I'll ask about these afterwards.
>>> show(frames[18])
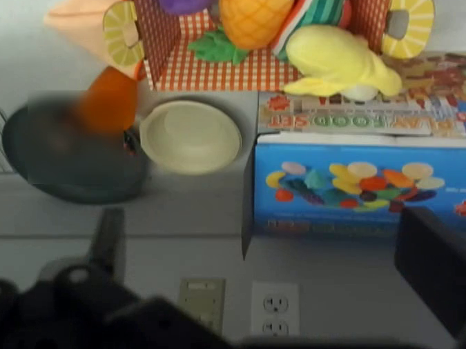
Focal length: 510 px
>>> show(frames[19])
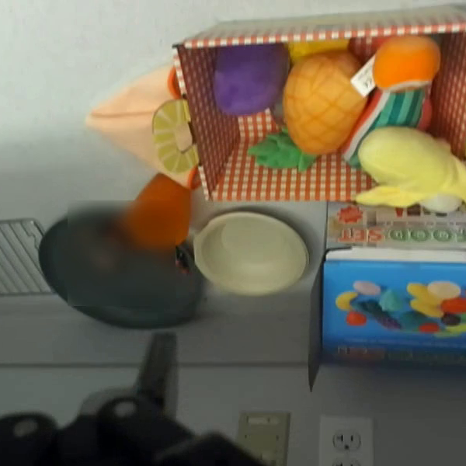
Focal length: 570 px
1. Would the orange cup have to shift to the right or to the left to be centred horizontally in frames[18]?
right
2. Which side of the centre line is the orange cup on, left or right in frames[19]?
left
